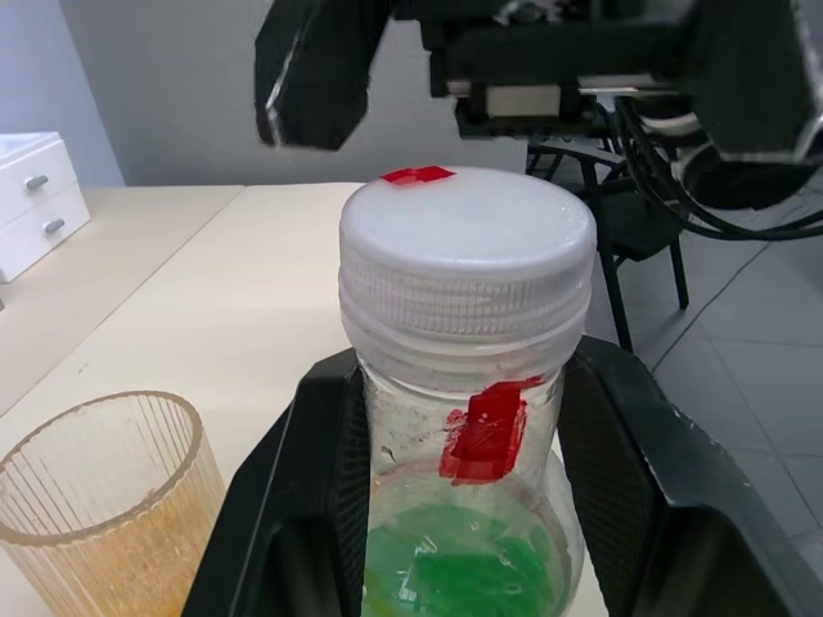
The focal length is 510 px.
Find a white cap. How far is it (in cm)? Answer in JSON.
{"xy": [467, 264], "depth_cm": 5.8}
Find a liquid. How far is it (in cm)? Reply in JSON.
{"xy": [444, 559], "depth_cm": 8.8}
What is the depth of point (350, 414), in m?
0.071
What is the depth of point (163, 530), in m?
0.183
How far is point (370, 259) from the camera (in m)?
0.063
